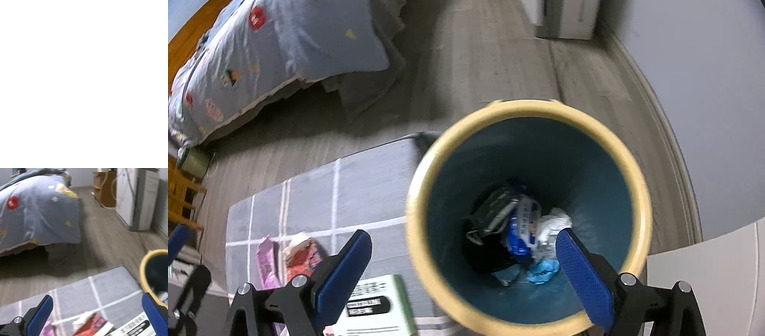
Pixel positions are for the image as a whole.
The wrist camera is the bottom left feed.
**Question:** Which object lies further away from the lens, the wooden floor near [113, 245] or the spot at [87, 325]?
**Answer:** wooden floor near [113, 245]

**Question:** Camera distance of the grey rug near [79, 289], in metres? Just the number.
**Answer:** 0.328

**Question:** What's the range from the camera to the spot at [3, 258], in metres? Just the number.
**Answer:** 0.874

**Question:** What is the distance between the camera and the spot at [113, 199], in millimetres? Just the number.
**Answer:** 1379

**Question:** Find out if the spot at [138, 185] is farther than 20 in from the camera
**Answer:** yep

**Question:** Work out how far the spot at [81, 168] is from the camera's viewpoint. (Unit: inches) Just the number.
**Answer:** 95.3

